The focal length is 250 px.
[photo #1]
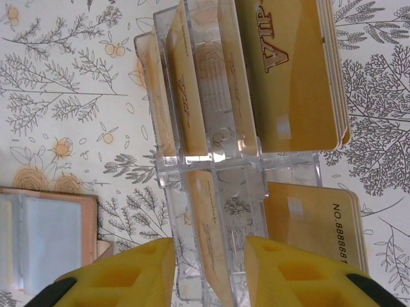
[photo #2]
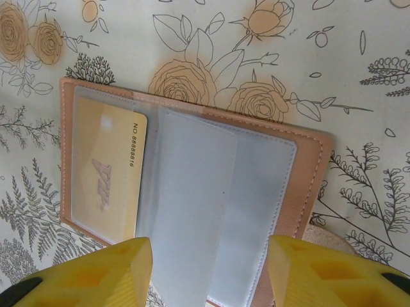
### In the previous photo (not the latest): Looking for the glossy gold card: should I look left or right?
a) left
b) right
b)

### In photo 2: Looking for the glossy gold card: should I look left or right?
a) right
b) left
b)

